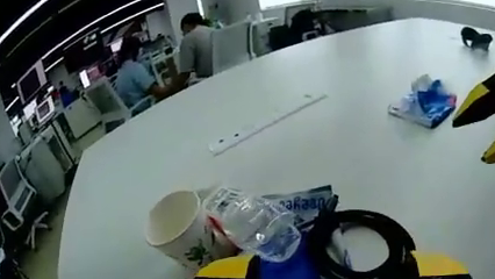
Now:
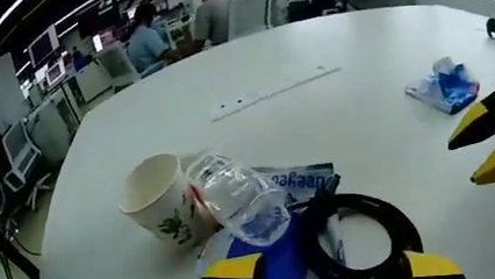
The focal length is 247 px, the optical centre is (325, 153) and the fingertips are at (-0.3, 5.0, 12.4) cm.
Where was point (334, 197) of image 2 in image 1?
[334, 214]
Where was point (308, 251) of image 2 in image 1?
[319, 261]
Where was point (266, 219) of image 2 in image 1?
[280, 238]
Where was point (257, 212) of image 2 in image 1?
[273, 233]
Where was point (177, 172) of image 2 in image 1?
[198, 207]
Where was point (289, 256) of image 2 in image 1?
[304, 267]
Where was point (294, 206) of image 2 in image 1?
[302, 225]
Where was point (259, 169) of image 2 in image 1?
[268, 196]
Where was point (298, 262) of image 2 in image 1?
[311, 271]
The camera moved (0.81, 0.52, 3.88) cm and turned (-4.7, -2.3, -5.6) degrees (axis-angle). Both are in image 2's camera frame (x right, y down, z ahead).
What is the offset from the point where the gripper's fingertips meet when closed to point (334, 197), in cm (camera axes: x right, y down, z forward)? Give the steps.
In image 1: (334, 214)
Lens distortion: small
With the camera's turn undone = (334, 214) rotated by (4.7, 2.3, 5.6) degrees = (339, 194)
Disparity in x = 339 − 334 = 5 px, too small to triangulate
Estimated depth ≈ 23.2 cm
Right of the camera = (x − centre x) × depth / focal length = (334 − 325) × 23.2 / 247 = 0.8 cm
Down from the camera = (y − centre y) × depth / focal length = (197 − 153) × 23.2 / 247 = 4.1 cm
Offset = (right, down, depth) − fingertips = (0.8, 4.1, 23.2) − (-0.3, 5.0, 12.4) = (1.1, -0.9, 10.8) cm
Between the fingers? no
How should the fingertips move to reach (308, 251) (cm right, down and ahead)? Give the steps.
In image 1: (319, 261)
Lens distortion: too large to triangulate
Estimated depth ≈ 18.8 cm
Right of the camera ≈ -1.3 cm
Down from the camera ≈ 7.9 cm
Offset = (right, down, depth) − fingertips = (-1.3, 7.9, 18.8) − (-0.3, 5.0, 12.4) = (-1.0, 2.9, 6.4) cm
Between the fingers? no
